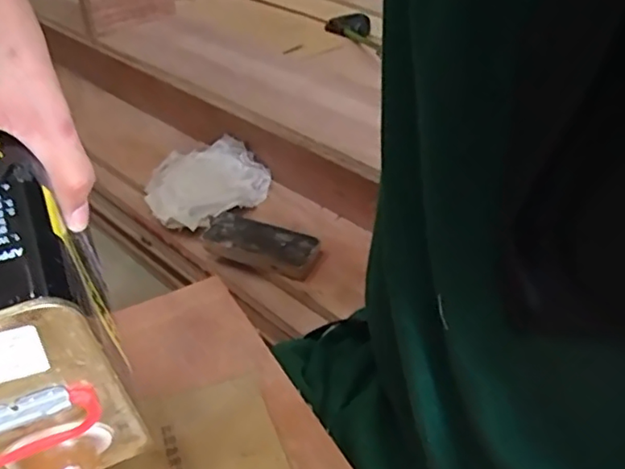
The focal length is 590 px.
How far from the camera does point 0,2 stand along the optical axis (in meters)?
0.217

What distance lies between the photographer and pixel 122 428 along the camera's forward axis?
288mm

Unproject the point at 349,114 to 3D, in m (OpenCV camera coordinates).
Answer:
(0.043, -0.148, 0.762)

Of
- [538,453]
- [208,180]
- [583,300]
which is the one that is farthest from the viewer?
[208,180]

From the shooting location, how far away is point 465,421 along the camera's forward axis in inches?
12.58

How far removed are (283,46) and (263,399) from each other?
1145 millimetres

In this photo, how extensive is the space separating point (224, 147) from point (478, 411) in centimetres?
65.7

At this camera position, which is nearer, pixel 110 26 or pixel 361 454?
pixel 361 454

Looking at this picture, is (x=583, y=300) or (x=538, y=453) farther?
(x=538, y=453)

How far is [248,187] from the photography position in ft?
2.762

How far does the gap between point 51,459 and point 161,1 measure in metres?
0.948

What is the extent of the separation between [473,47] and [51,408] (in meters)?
0.234

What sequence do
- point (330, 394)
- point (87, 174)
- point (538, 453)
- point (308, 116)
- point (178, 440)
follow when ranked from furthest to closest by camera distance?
point (308, 116)
point (330, 394)
point (178, 440)
point (538, 453)
point (87, 174)

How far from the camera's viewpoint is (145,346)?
44.2cm

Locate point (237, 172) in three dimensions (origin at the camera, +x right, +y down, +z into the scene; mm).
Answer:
(-110, -88, 858)

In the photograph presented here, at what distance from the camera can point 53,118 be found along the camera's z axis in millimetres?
229

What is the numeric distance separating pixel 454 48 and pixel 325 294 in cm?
46.4

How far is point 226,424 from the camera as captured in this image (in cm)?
39.2

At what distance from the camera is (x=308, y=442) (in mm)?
384

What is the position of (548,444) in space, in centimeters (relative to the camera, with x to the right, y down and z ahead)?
(11.3, 10.2, 28.7)

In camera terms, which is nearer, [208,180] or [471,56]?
[471,56]

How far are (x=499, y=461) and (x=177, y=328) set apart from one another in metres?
0.262

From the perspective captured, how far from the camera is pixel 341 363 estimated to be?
458 millimetres
